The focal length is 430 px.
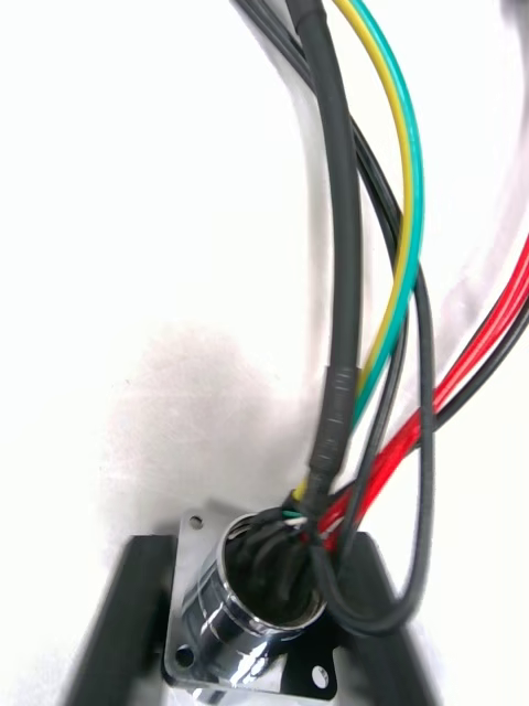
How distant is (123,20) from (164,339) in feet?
0.237

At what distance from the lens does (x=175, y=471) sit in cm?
11.0

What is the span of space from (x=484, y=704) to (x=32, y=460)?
0.474 ft

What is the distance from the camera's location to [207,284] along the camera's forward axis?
103 millimetres

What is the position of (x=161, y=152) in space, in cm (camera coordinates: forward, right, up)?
(9.9, -2.3, 4.6)

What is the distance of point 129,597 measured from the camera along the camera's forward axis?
0.087 meters

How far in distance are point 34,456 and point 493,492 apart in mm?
121

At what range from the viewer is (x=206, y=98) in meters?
0.099

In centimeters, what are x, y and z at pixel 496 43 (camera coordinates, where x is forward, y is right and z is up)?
(9.8, 5.4, 7.0)

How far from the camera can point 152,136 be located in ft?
0.323

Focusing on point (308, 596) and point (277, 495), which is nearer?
point (308, 596)

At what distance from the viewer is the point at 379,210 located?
4.06 inches

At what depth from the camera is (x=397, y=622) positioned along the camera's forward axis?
0.085 metres

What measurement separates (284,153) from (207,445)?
7.3 centimetres

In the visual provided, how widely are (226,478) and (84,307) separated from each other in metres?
0.055

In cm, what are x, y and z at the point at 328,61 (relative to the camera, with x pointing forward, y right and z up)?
(9.1, 1.5, 6.2)

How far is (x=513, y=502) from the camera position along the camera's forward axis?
11.8 cm

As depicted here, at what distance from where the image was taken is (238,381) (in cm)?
10.6
